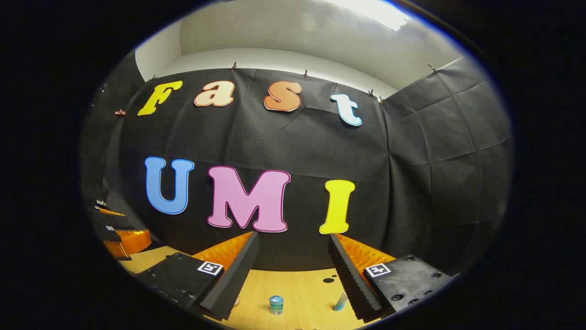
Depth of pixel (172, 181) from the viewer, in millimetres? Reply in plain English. Somewhere near 508 millimetres.
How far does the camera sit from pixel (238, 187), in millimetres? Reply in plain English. The camera is 565 millimetres from pixel (238, 187).
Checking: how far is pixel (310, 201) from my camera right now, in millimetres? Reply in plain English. Approximately 625 millimetres.
